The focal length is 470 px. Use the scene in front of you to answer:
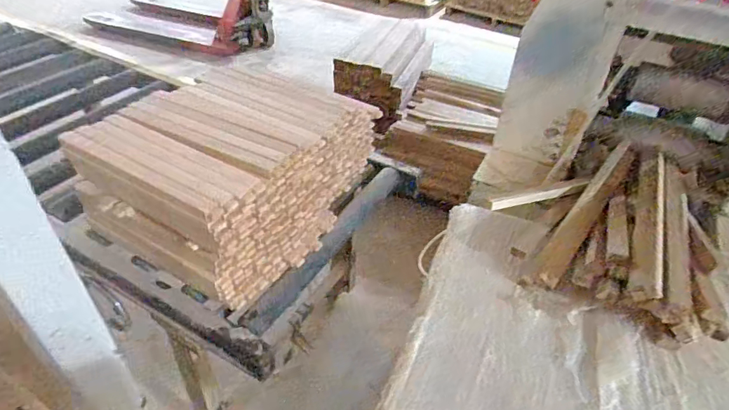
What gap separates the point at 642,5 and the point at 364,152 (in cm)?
70.1

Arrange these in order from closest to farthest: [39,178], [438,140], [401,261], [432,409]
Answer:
[432,409]
[39,178]
[401,261]
[438,140]

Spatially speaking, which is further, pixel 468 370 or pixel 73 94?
pixel 73 94

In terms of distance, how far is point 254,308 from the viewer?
37.19 inches

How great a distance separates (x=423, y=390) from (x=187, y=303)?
522 mm

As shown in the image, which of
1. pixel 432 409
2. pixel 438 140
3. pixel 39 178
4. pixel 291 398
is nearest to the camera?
pixel 432 409

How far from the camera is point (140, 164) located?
2.893 ft

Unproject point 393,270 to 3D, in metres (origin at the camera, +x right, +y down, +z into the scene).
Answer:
(0.114, 0.257, 1.839)

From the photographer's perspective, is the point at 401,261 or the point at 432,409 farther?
the point at 401,261

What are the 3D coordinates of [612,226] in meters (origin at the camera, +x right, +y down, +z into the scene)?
(0.550, 0.047, 1.033)

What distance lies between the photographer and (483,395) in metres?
0.793

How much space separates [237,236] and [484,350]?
0.490 metres

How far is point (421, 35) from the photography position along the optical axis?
2.687m

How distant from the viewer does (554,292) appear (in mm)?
912

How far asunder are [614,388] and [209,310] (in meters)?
0.765

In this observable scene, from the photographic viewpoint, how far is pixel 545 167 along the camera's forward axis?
49.40 inches

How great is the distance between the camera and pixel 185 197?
811 millimetres

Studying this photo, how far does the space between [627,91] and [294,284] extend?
3.412 feet

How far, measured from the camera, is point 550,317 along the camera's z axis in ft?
2.962

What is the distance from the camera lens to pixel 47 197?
1.283 metres

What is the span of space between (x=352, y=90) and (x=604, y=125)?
4.376 feet

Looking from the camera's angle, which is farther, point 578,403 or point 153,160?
point 153,160

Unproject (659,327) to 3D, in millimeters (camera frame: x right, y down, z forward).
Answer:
(550, 229, 868)
